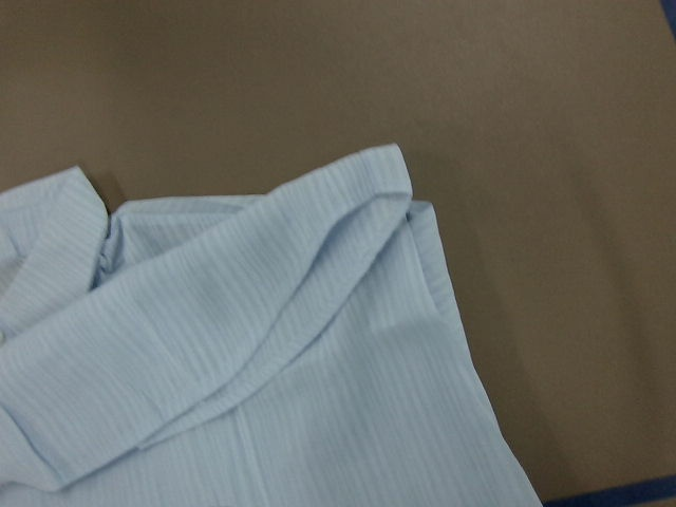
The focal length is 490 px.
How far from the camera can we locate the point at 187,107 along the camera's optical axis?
286 mm

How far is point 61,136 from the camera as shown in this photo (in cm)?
30.3

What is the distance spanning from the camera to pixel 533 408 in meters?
0.237

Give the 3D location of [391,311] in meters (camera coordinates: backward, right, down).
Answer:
(-0.245, 0.026, 0.030)

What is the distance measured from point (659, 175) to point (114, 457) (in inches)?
12.88

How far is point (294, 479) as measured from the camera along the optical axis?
25.9 centimetres

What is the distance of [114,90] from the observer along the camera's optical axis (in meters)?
0.297

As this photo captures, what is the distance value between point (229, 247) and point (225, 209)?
0.90 inches

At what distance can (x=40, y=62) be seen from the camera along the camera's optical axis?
0.309 meters

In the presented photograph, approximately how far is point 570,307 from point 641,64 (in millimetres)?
121

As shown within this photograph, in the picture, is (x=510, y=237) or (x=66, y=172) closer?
(x=510, y=237)

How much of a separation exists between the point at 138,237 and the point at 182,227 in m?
0.026

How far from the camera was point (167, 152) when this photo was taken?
0.288 m

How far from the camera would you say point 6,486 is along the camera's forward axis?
302 mm

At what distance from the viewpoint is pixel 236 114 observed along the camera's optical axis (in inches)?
10.98

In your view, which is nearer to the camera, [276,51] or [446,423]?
[446,423]

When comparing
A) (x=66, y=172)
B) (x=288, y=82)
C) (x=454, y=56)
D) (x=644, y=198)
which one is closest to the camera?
(x=644, y=198)

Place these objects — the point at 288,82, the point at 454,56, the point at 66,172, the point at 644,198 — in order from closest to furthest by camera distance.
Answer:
1. the point at 644,198
2. the point at 454,56
3. the point at 288,82
4. the point at 66,172

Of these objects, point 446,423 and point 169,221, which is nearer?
point 446,423

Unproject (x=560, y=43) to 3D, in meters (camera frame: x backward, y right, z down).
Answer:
(-0.241, 0.109, -0.103)

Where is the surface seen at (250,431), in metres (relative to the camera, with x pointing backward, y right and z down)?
(-0.267, -0.048, 0.098)

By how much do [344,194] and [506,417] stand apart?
0.446 feet

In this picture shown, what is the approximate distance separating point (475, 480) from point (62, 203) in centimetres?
27.5
